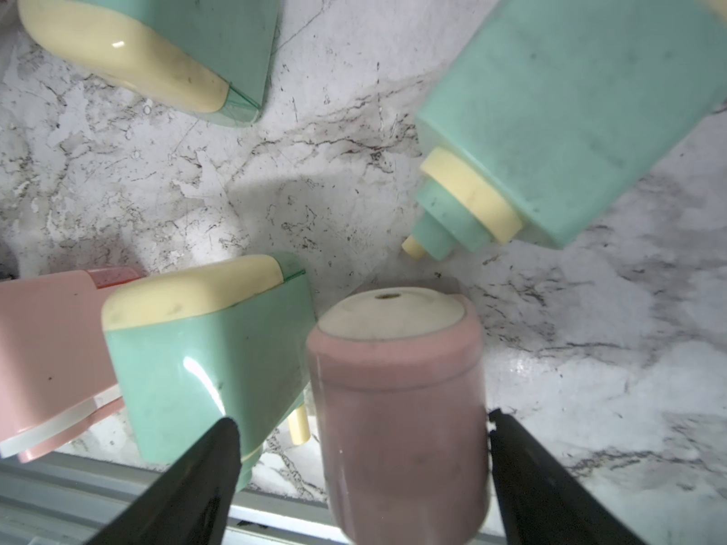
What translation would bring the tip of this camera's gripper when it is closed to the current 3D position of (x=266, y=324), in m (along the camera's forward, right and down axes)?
(0.031, -0.041, -0.028)

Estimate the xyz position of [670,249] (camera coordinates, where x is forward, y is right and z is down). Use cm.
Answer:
(13.4, 13.5, -1.0)

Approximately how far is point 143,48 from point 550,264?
18.2 cm

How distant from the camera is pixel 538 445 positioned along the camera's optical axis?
0.259ft

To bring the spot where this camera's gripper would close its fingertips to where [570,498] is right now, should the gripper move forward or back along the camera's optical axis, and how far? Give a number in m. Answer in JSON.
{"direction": "back", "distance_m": 0.033}

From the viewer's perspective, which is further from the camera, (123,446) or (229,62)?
(123,446)

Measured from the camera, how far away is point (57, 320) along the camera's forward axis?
0.491ft

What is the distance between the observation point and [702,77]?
63mm

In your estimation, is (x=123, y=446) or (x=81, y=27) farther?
(x=123, y=446)

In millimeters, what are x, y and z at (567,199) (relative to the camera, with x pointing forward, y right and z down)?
(74, 50, -17)

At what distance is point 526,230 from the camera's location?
0.085 metres

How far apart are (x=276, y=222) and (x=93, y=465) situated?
0.234m

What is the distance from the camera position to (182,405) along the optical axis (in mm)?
109

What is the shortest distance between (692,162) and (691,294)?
5.3 centimetres

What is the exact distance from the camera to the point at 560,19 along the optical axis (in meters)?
0.067

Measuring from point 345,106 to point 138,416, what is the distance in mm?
157

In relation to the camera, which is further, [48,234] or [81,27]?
[48,234]

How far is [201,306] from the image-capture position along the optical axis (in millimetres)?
104

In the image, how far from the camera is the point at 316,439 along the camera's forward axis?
0.614 ft

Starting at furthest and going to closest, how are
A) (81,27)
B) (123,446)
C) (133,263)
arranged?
(123,446), (133,263), (81,27)

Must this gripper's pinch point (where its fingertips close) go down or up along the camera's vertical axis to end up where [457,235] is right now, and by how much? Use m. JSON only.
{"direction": "up", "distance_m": 0.058}

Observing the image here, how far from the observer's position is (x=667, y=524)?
0.149 meters

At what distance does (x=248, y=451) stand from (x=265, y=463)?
10.2 cm

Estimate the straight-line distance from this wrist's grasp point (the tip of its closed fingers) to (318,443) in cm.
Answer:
10.7

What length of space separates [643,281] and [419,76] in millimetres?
137

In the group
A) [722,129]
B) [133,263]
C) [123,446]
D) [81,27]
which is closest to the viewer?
[81,27]

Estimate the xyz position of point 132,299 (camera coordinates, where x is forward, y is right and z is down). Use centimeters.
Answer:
(10.7, -8.1, 0.9)
